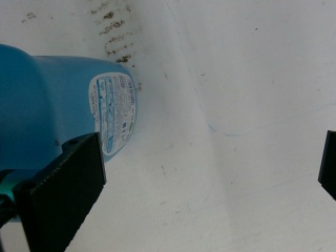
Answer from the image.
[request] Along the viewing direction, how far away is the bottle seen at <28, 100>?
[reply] 9.4 cm
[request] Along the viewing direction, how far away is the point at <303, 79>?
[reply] 23.3 cm
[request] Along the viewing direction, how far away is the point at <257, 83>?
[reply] 23.8 cm
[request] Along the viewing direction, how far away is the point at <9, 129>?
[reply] 9.0 cm
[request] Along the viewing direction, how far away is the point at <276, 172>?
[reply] 25.4 cm
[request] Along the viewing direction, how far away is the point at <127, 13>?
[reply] 23.6 cm
